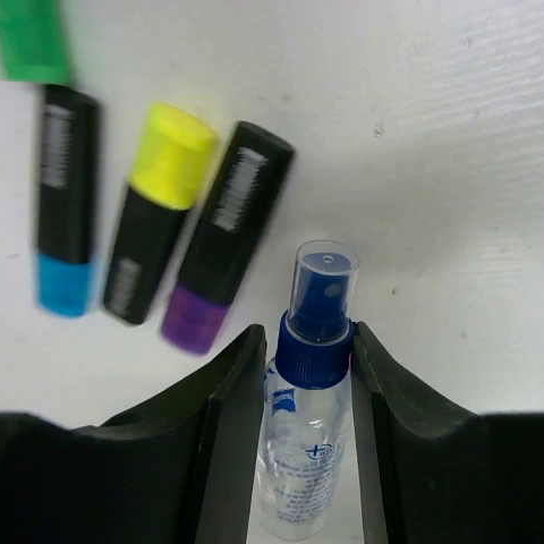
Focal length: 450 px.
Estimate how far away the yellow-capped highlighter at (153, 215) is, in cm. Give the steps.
Physical span ~ 2.4 cm
Opposite edges: (123, 206), (182, 224)
Span in the image = sqrt((182 - 123)**2 + (224 - 206)**2) = 62 px
Distance from the camera = focal length * physical span / span in the image = 450 * 2.4 / 62 = 17.4 cm
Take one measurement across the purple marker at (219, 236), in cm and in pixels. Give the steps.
Physical span ~ 2.4 cm
Opposite edges: (196, 227), (253, 251)
Span in the image = sqrt((253 - 196)**2 + (251 - 227)**2) = 62 px
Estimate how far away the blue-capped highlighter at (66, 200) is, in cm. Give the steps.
Physical span ~ 2.3 cm
Opposite edges: (37, 199), (94, 202)
Span in the image = sqrt((94 - 37)**2 + (202 - 199)**2) = 57 px
Distance from the camera = focal length * physical span / span in the image = 450 * 2.3 / 57 = 18.2 cm
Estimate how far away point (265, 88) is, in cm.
15.8
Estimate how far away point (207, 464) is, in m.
0.07
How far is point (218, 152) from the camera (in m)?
0.17
